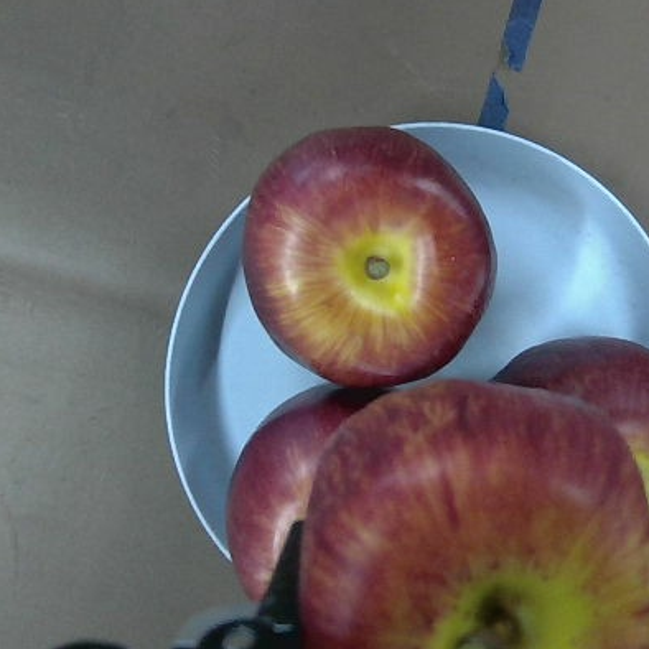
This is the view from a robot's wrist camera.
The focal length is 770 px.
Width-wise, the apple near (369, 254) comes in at seven centimetres.
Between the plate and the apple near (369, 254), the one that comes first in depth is the apple.
